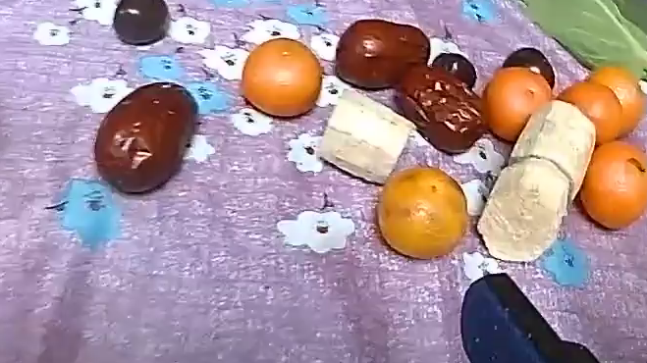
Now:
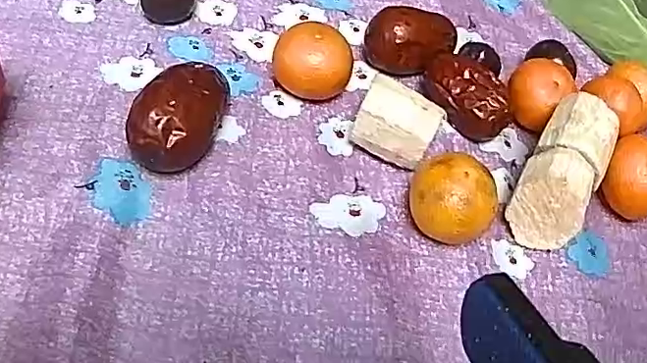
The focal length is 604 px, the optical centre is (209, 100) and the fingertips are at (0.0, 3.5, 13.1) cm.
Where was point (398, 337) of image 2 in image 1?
[364, 354]
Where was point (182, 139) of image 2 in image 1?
[148, 160]
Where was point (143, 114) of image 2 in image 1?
[109, 135]
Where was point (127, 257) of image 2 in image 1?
[94, 277]
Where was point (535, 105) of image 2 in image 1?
[510, 115]
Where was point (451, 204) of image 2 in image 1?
[419, 219]
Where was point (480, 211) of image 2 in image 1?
[449, 225]
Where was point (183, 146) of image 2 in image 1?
[150, 166]
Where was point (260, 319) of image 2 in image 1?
[225, 337]
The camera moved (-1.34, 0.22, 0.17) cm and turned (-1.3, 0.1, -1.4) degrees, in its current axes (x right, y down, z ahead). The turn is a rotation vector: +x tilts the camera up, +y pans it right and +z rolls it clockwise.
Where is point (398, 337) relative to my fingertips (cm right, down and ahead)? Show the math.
Match in image 1: (364, 354)
Lens distortion: too large to triangulate
Depth by eye: about 18.0 cm
Right of the camera: about 6.2 cm
Down from the camera: about 7.8 cm
Offset = (right, down, depth) - fingertips = (6.2, 7.8, 18.0) - (0.0, 3.5, 13.1) = (6.2, 4.3, 4.9) cm
Between the fingers? no
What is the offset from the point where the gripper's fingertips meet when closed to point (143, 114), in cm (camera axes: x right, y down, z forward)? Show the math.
Match in image 1: (109, 135)
Lens distortion: small
Without the rotation = (109, 135) rotated by (1.3, -0.1, 1.4) degrees = (107, 119)
Disparity in x = 107 - 143 = -36 px
Pixels from centre = 107 - 209 = -102 px
Depth = (focal length * move right - pixels from centre * move ahead) / disparity = (604 * (-1.34) - (-102) * 0.17) / (-36) = (-809.36 - (-17.34)) / (-36) = -792.02 / (-36) = 22.0 cm
Right of the camera = (x - centre x) * depth / focal length = (143 - 209) * 22.0 / 604 = -2.4 cm
Down from the camera = (y - centre y) * depth / focal length = (114 - 100) * 22.0 / 604 = 0.5 cm
Offset = (right, down, depth) - fingertips = (-2.4, 0.5, 22.0) - (0.0, 3.5, 13.1) = (-2.4, -3.0, 8.9) cm
Between the fingers? no
